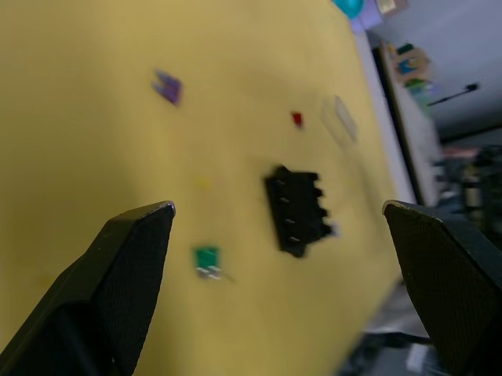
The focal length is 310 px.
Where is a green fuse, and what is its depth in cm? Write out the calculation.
Position in the image: (206, 254)
Opposite edges: (206, 247), (208, 276)
Apparent size = sqrt((208 - 206)**2 + (276 - 247)**2) = 29 px
True size ~ 1.9 cm
Distance from the camera = focal length * true size / apparent size = 310 * 1.9 / 29 = 20.3 cm
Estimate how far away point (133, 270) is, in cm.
7.1
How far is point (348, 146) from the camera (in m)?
0.460
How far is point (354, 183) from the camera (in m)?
0.451
